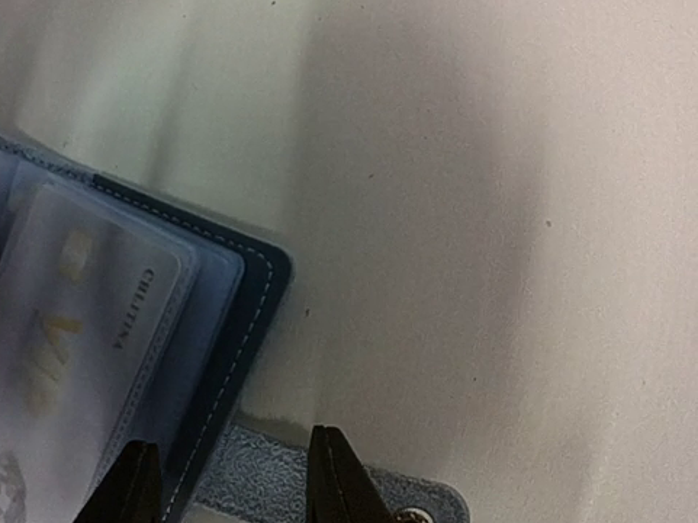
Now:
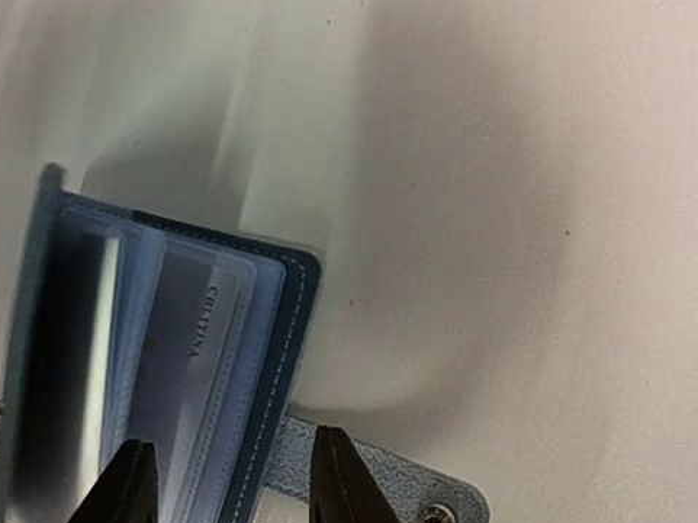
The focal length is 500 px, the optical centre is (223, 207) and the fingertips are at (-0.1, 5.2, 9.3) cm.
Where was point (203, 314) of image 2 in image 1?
[135, 301]
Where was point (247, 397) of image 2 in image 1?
[183, 399]
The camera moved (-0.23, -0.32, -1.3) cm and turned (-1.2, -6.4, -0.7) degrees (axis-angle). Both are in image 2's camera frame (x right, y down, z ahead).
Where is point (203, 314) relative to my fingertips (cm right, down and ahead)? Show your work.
Match in image 1: (135, 301)
Lens distortion: too large to triangulate
Estimated depth ≈ 12.2 cm
Right of the camera = (x - centre x) × depth / focal length = (203 - 223) × 12.2 / 500 = -0.5 cm
Down from the camera = (y - centre y) × depth / focal length = (314 - 207) × 12.2 / 500 = 2.6 cm
From the fingertips = (right, down, depth) - fingertips = (-0.5, 2.6, 12.2) - (-0.1, 5.2, 9.3) = (-0.4, -2.6, 2.9) cm
Would the fingertips close on that exact spot? no
